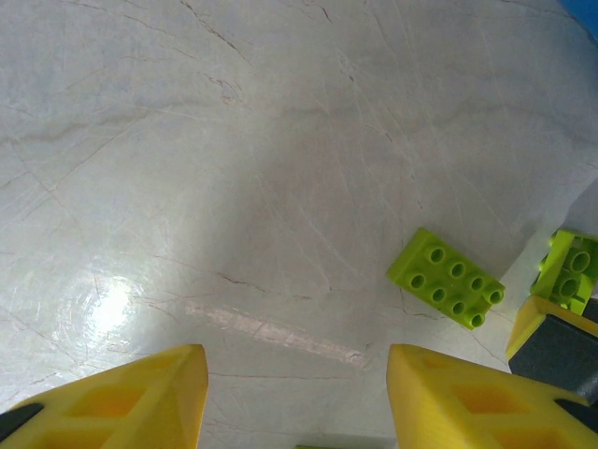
(1) If I'm looking through this camera, how far away is the lime-green lego at [567, 278]?
A. 206 millimeters
B. 306 millimeters
C. 138 millimeters
D. 93 millimeters
Solution: A
(2) You're trying to reach the studs-up lime brick at [431, 268]. Move left or right?
A. left
B. right
Solution: B
(3) tcp to the studs-up lime brick at [431, 268] along the approach axis, how far
A. 196 millimeters
B. 89 millimeters
Solution: B
(4) Does aligning the hand with the lime-green lego at [567, 278] involve moving right?
A. No
B. Yes
Solution: B
